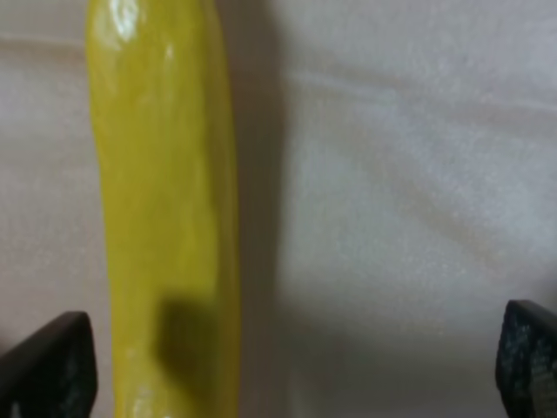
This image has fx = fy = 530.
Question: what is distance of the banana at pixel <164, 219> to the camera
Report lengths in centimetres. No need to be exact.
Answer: 13 centimetres

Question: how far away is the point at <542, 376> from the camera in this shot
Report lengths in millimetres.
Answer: 98 millimetres

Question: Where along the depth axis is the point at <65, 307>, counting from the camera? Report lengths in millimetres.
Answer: 176 millimetres

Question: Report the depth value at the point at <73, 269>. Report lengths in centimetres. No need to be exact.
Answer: 17 centimetres

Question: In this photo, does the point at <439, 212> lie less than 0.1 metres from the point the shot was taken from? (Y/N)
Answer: N

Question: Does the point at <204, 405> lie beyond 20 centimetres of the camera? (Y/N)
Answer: N

